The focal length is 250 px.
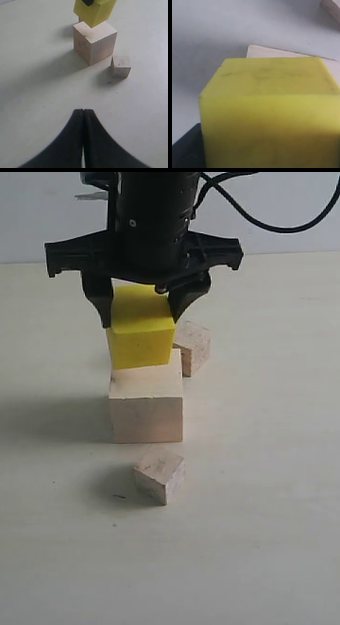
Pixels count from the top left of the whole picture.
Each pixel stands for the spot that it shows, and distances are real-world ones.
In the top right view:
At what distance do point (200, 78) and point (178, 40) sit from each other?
5.2 cm

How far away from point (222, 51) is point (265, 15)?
0.216ft

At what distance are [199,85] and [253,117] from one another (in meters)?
0.219

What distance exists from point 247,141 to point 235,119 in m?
0.010

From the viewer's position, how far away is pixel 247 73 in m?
0.120

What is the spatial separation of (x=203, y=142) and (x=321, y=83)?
5.4 cm

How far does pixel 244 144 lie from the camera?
0.098 metres

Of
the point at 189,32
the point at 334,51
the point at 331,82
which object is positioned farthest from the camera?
the point at 189,32

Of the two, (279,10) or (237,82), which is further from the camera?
(279,10)

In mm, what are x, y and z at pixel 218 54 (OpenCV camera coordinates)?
(-44, -35, 292)

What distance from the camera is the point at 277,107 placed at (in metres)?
0.092

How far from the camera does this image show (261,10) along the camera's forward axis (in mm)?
276

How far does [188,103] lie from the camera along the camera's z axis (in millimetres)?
307

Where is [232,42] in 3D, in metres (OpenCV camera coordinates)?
(-0.027, -0.048, 0.287)

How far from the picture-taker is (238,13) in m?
0.282

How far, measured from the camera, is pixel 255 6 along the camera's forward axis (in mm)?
277

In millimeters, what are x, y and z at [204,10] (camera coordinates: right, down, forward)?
(-60, -86, 288)

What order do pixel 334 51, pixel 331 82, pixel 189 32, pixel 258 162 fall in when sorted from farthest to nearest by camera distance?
pixel 189 32, pixel 334 51, pixel 331 82, pixel 258 162

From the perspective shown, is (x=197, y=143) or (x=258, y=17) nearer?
(x=197, y=143)

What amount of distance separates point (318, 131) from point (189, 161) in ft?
0.159

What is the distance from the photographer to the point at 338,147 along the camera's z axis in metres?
0.096

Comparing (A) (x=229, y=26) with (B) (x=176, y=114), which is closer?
(A) (x=229, y=26)

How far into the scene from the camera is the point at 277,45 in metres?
0.278
